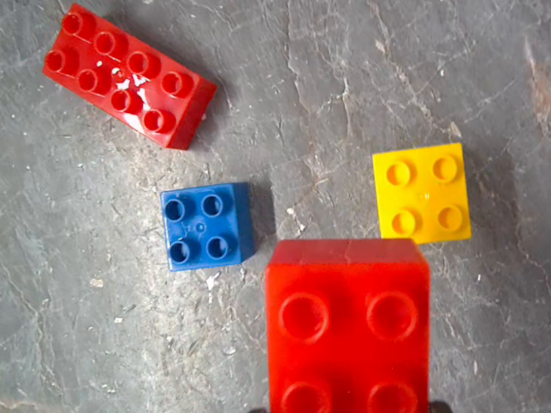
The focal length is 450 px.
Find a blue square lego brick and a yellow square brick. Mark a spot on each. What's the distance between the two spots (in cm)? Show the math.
Blue square lego brick: at (207, 213), depth ≈ 18.3 cm
Yellow square brick: at (423, 207), depth ≈ 16.4 cm
Gap in the image plane ≈ 8.4 cm
Depth gap = 18.3 - 16.4 = 1.9 cm
Straight-line distance = √(gap in the image plane² + depth gap²) = √(8.4² + 1.9²) = 8.6 cm
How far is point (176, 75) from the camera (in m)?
0.182
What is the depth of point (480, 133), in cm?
19.5
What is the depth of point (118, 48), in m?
0.185
